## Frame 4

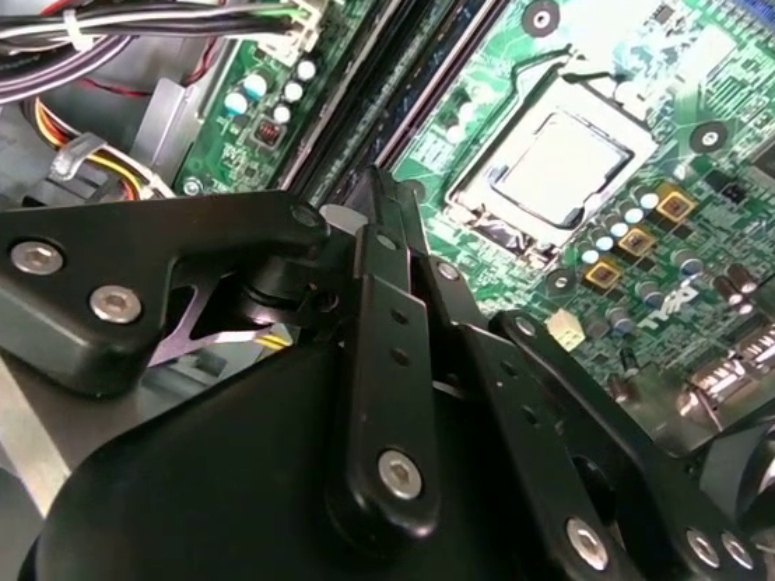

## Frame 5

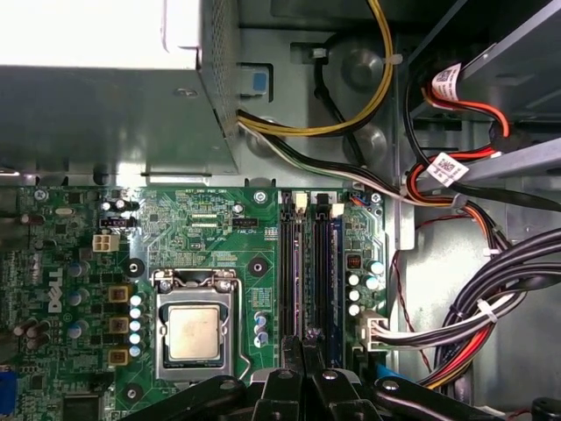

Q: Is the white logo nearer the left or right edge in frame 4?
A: right
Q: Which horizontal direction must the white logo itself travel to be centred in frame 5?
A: right
